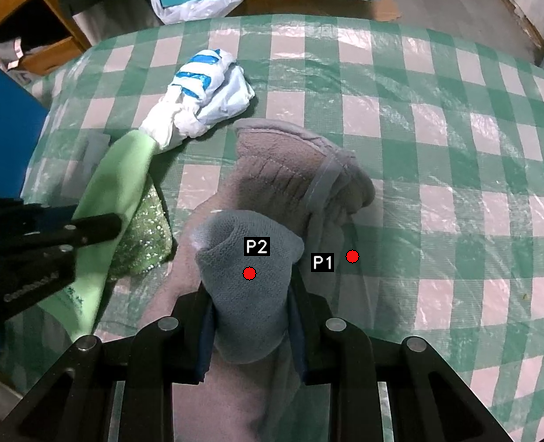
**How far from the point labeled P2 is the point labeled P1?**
10.0 centimetres.

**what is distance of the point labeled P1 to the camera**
17.4 centimetres.

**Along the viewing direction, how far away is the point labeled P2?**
9.5 centimetres.

